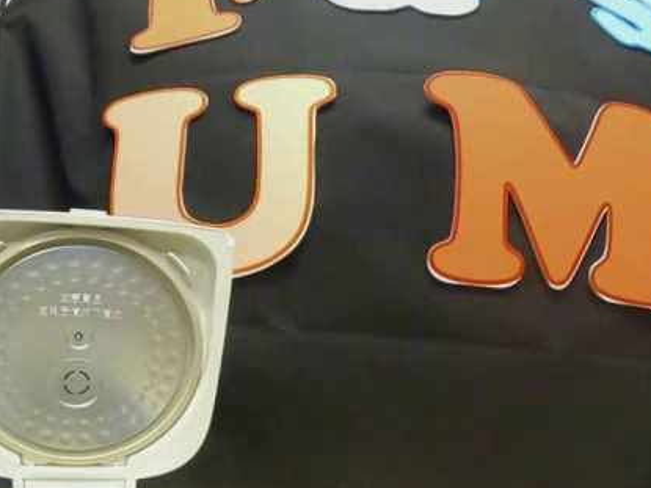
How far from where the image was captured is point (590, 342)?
1.914 feet

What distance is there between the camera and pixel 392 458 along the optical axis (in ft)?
1.929

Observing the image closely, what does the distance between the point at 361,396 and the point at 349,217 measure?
247 mm

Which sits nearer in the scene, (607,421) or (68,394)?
(68,394)

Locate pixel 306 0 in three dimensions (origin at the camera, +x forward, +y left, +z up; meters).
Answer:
(0.685, -0.001, 0.422)

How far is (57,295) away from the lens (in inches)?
13.27

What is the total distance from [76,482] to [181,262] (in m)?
0.229

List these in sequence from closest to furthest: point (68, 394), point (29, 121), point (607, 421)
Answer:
point (68, 394)
point (607, 421)
point (29, 121)

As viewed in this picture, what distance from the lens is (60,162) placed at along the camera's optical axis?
74.6 centimetres

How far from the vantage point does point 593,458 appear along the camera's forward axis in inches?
22.43

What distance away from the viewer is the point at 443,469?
1.916 feet

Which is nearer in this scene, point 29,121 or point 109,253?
point 109,253

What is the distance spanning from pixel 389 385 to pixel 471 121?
15.19 inches

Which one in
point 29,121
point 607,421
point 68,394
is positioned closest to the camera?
point 68,394

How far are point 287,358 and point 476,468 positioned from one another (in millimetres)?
301

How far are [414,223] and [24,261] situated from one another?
42.9 centimetres

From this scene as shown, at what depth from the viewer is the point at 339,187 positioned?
61.7 centimetres

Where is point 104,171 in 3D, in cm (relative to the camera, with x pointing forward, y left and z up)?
(70.5, 32.1, 13.8)

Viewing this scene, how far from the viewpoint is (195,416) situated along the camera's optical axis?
0.391 metres

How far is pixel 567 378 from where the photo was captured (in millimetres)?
582

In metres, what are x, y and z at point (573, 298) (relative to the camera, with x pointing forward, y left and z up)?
(0.576, -0.312, -0.054)

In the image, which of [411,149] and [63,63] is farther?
[63,63]

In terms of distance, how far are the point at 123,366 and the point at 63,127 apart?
1.896 feet
